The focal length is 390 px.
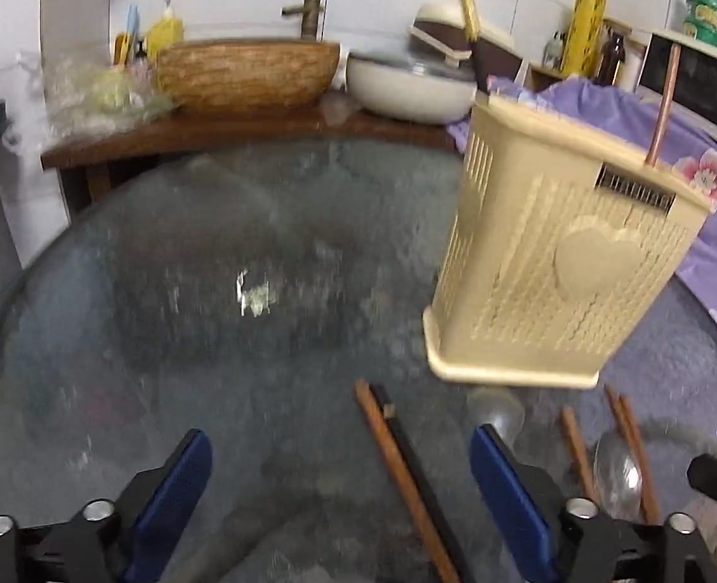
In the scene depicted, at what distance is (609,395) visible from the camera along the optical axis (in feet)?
0.758

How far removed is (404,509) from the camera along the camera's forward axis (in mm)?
164

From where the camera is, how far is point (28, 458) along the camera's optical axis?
0.142 meters

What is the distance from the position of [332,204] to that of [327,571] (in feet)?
1.110

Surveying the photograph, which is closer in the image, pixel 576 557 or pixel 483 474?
pixel 576 557

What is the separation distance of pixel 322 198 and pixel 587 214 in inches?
11.73

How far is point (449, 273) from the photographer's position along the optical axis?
0.736 feet

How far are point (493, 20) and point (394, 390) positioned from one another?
123.8cm

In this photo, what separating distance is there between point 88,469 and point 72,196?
2.326 feet

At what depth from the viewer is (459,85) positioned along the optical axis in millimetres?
657

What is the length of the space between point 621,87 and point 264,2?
99.3 cm

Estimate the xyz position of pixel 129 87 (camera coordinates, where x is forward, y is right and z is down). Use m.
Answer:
(0.569, -0.423, -0.398)

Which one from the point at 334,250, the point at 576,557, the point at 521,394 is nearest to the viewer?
the point at 576,557

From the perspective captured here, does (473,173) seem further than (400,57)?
No

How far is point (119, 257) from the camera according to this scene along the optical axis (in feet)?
0.946

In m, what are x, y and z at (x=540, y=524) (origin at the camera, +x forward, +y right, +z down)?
(0.063, 0.038, 0.047)

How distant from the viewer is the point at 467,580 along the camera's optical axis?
13.6 cm

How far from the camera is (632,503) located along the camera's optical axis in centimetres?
16.0

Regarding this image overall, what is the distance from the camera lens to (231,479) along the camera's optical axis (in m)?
0.164

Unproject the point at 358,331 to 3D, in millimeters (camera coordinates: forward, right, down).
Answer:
(256, 0, 26)

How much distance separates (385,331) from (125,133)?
2.010ft

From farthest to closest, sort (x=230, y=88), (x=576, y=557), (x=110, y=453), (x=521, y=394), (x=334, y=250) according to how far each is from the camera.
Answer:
(x=230, y=88), (x=334, y=250), (x=521, y=394), (x=110, y=453), (x=576, y=557)

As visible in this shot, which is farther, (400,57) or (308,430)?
(400,57)
